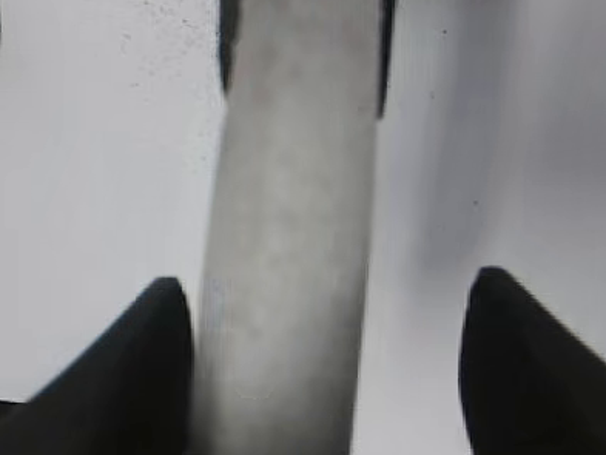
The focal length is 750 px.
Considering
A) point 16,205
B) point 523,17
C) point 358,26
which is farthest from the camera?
point 16,205

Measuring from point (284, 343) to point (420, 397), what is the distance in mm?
194

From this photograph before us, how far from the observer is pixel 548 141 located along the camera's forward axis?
8.27 inches

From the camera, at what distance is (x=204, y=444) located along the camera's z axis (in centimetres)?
7.9

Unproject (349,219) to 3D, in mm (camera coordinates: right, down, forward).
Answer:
(4, -1, 71)

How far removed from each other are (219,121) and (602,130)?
0.108 metres

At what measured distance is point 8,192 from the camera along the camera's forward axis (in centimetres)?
23.6

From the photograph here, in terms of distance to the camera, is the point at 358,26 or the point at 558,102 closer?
the point at 358,26

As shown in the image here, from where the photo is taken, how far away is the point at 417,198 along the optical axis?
22.3 cm

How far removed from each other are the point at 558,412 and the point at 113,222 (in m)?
0.180

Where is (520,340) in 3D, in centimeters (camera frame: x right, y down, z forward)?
(2.7, 1.4, 9.5)

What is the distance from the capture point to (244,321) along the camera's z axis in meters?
0.074

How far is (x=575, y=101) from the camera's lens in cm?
20.4

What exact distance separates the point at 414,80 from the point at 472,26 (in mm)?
21

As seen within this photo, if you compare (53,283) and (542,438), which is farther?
(53,283)

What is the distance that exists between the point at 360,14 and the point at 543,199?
16.6 centimetres

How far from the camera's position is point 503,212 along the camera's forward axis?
0.222 meters

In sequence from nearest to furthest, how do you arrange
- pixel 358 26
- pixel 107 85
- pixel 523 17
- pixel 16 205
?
1. pixel 358 26
2. pixel 523 17
3. pixel 107 85
4. pixel 16 205

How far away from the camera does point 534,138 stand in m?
0.210

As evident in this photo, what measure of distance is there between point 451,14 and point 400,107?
2.9cm

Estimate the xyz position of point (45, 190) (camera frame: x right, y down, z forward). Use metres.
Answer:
(-0.078, -0.011, 0.234)

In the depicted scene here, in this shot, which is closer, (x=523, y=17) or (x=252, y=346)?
(x=252, y=346)

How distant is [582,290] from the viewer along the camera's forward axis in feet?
0.761
